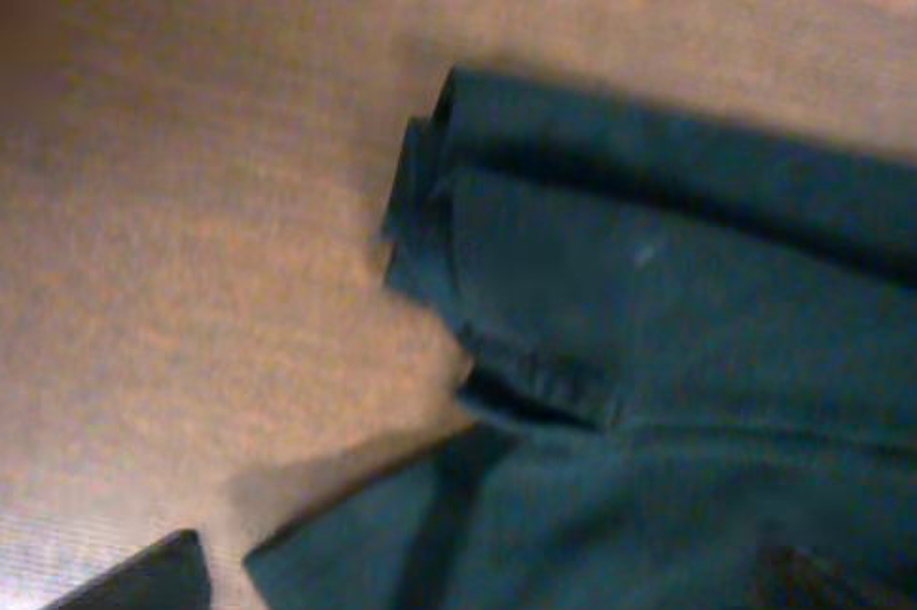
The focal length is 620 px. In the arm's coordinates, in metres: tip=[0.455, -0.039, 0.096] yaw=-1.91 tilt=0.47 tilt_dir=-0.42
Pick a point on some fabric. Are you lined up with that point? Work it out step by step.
Fabric: pixel (768, 319)
Where the gripper would land: (468, 451)
Gap right in the picture ~ 0.097 m
Gap up in the picture ~ 0.044 m
Picture right, in the arm's axes = (cos(yaw), sin(yaw)) = (cos(-1.91), sin(-1.91)) = (-0.333, -0.943)
Picture up, in the arm's axes = (-sin(yaw), cos(yaw)) = (0.943, -0.333)
Move = gap right * picture right + gap up * picture up = 0.097 * (-0.333, -0.943) + 0.044 * (0.943, -0.333) = (0.009, -0.106) m
New position = tip + move = (0.455, -0.039) + (0.009, -0.106) = (0.464, -0.145) m
Distance to move = sqrt(0.009**2 + (-0.106)**2) = 0.106 m
Lined up (within 0.02 m)? 0.106 >= 0.02, so no
